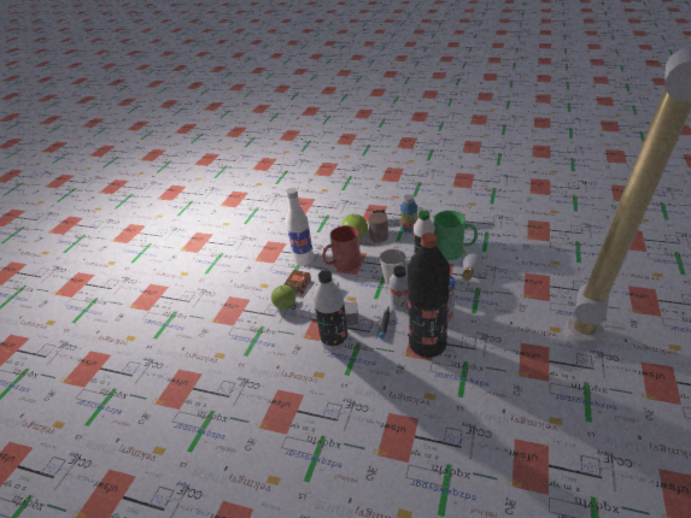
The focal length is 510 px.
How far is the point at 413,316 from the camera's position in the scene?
43.85 inches

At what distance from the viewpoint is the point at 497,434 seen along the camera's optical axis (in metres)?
1.01

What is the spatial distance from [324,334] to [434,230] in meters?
0.44

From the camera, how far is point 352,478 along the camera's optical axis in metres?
0.97

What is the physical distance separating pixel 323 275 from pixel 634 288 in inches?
31.43

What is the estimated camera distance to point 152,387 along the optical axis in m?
1.18

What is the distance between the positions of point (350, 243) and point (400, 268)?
0.624 feet

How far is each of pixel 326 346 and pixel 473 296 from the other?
400mm

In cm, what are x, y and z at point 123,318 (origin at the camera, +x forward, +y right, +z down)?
(136.7, -58.2, 15.6)

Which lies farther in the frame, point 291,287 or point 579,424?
point 291,287

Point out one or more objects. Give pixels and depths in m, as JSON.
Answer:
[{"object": "bottle", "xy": [331, 312], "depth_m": 1.137}, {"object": "cylinder", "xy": [379, 227], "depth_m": 1.487}]

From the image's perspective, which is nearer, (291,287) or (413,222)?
(291,287)

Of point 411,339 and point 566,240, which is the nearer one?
point 411,339

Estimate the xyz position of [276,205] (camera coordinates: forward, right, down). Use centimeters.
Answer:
(173.5, -23.1, -18.2)

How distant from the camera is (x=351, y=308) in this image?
4.132 feet

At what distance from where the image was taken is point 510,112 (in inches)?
84.54

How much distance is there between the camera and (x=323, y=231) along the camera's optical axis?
1.59 metres

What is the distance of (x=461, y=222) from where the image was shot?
1421 mm
